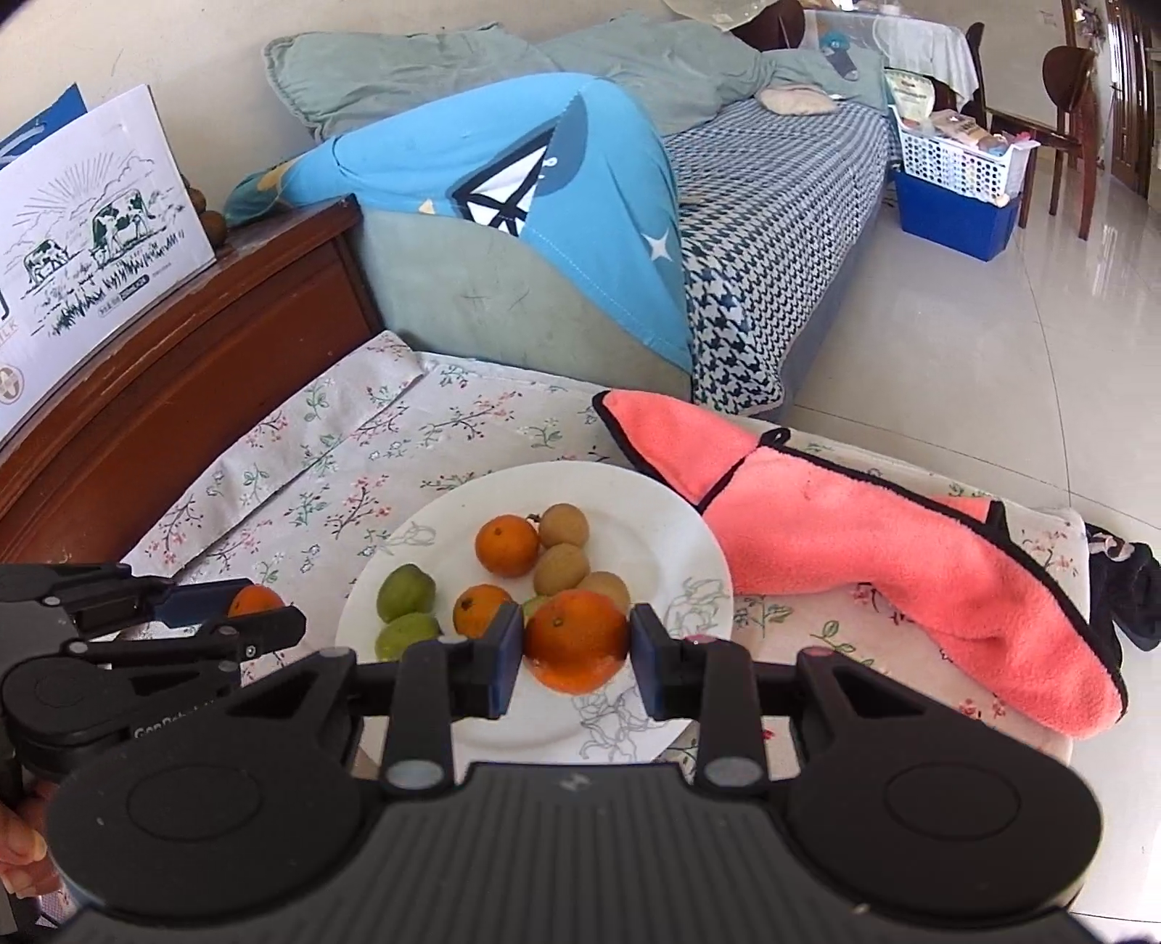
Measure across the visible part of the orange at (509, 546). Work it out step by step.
Real span ≈ 3.3 cm
Endpoints: (476, 538), (537, 553)
Span in the image = sqrt((537 - 476)^2 + (553 - 538)^2) = 63 px
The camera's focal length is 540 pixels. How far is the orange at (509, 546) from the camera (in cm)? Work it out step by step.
Distance = focal length * real span / span in the image = 540 * 3.3 / 63 = 28.3 cm
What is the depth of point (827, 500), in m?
0.240
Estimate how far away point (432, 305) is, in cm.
46.9
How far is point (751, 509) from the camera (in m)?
0.261
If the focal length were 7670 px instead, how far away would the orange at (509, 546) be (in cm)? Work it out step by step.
Distance = focal length * real span / span in the image = 7670 * 3.3 / 63 = 401.8 cm
